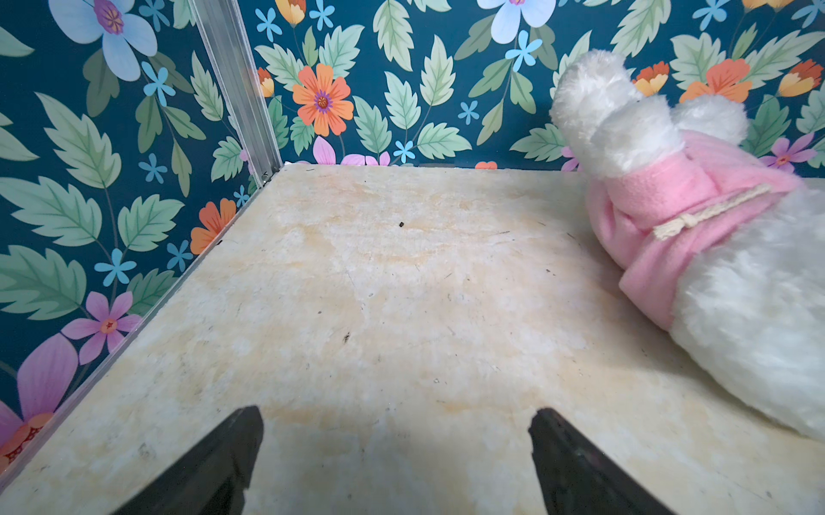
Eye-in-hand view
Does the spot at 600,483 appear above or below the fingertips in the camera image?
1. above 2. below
2
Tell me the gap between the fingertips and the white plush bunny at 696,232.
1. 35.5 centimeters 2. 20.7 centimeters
2
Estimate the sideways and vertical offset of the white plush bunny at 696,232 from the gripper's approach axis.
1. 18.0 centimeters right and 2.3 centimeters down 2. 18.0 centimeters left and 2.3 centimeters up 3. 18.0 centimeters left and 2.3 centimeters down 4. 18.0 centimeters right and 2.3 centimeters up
4
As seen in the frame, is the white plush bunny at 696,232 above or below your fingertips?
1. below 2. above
2
